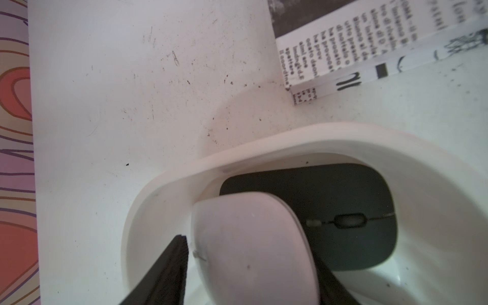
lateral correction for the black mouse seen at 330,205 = right
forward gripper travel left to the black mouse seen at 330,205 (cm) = 0.7
